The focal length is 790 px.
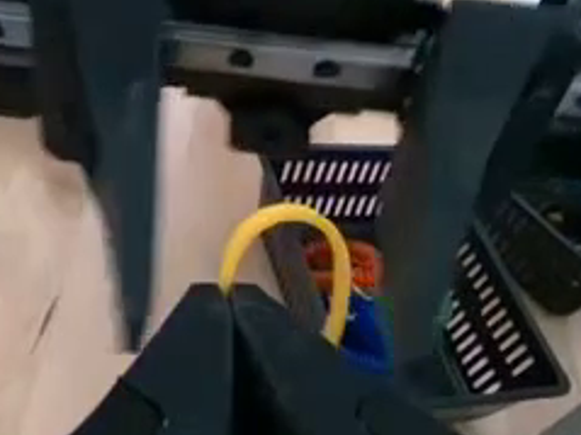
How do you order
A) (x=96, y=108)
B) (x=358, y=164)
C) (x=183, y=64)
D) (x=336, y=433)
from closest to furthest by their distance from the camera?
(x=336, y=433), (x=96, y=108), (x=183, y=64), (x=358, y=164)

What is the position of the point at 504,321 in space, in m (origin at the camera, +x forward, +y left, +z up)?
(0.415, -0.103, -0.051)

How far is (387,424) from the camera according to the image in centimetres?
7.0

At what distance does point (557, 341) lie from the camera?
481 mm

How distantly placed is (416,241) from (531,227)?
1.096 feet

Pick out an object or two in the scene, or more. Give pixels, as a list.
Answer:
- yellow rubber band (288, 246)

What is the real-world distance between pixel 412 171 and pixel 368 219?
12.45 inches

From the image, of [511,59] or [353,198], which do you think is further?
[353,198]

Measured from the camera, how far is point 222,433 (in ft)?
0.220

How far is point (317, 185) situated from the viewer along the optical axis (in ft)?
1.485

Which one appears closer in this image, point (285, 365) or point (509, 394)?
point (285, 365)

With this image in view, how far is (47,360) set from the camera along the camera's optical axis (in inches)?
13.97

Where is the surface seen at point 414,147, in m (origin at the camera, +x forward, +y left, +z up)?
(0.174, -0.026, 0.015)

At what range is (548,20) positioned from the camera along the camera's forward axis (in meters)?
0.170

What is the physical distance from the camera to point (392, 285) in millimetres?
160

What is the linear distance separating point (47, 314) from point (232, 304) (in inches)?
11.63

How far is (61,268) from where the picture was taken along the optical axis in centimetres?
39.0
